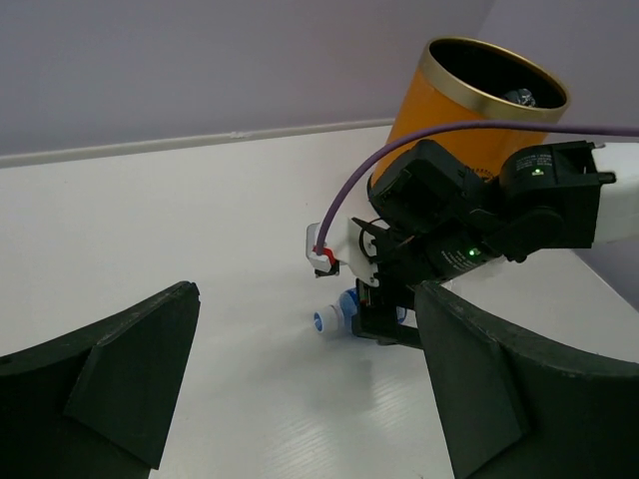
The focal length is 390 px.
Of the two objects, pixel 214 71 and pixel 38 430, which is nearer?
pixel 38 430

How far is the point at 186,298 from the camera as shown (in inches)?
5.39

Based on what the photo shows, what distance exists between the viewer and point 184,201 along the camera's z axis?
60.8 centimetres

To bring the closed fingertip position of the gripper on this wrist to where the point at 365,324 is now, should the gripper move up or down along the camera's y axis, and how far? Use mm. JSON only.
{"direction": "down", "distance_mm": 61}

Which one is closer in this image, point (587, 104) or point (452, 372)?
point (452, 372)

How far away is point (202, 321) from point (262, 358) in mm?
87

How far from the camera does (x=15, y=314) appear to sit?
43.4 cm

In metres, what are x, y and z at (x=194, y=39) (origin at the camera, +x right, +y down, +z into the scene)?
(-0.204, -0.327, 0.616)

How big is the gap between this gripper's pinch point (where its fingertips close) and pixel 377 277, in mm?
249

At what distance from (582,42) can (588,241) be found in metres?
0.617

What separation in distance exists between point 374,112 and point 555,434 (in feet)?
3.039

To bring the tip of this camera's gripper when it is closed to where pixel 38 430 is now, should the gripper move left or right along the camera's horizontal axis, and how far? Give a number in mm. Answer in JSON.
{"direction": "left", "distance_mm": 42}

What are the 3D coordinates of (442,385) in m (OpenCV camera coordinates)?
(0.037, 0.044, 0.121)

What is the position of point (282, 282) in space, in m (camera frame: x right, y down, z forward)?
(-0.056, 0.052, 0.545)

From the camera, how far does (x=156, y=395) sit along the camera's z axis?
112 millimetres

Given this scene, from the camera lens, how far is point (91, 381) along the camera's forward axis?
0.080 meters

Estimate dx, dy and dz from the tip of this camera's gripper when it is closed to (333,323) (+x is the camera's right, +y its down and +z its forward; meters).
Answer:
(0.021, 0.083, 0.342)

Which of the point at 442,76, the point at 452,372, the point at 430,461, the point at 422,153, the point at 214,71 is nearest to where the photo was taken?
the point at 452,372

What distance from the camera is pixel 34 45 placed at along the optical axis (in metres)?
0.528

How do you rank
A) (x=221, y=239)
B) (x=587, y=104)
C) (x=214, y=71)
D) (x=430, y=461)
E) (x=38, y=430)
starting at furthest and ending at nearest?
(x=587, y=104)
(x=214, y=71)
(x=221, y=239)
(x=430, y=461)
(x=38, y=430)

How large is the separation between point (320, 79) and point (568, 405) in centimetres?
80.6

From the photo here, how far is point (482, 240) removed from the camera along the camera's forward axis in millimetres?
317

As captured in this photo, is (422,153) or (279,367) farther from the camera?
(279,367)

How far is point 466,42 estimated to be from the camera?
62.7 centimetres

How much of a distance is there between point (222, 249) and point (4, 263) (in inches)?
10.25

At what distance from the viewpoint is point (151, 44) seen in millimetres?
593

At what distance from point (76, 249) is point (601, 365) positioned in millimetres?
574
